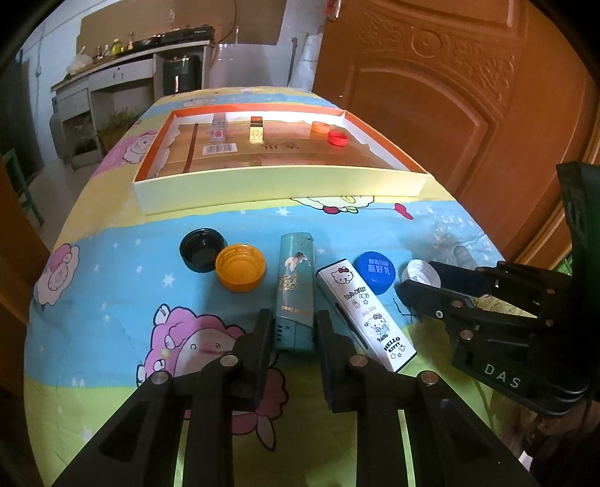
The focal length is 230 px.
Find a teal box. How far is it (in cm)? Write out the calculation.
Pixel: (294, 311)
Endpoints: (277, 291), (314, 292)
Span in the image = sqrt((314 - 277)**2 + (292 - 291)**2) = 37 px
Actual span ~ 2.0 cm
Depth = focal length * actual span / span in the image = 230 * 2.0 / 37 = 12.4 cm
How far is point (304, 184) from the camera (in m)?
0.194
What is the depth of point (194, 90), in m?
1.132
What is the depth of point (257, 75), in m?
1.456
